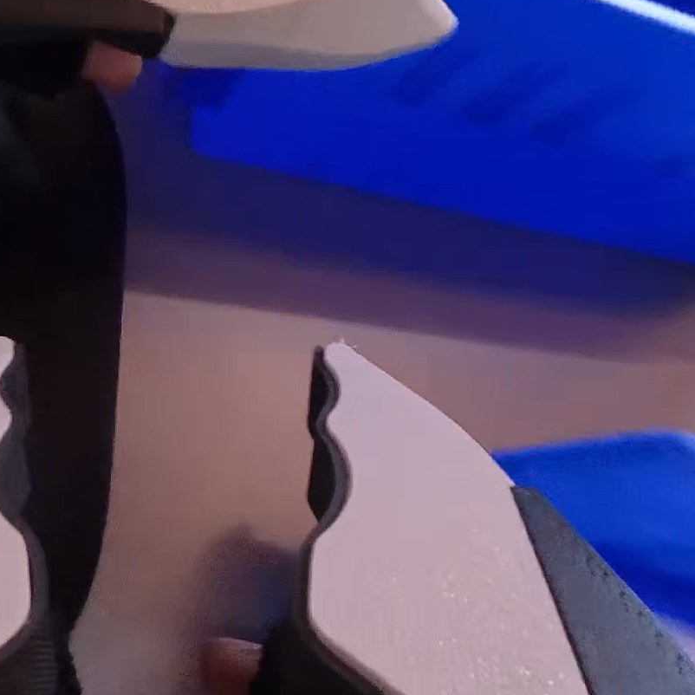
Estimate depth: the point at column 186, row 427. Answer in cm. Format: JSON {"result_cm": 19.2}
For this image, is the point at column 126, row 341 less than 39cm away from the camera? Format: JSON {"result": true}
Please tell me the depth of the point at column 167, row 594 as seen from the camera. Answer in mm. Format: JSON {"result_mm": 177}
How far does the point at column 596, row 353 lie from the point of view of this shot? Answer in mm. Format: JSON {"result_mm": 295}
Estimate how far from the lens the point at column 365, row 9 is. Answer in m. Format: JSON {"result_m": 0.126}
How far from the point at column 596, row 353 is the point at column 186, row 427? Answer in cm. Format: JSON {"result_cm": 16.9}
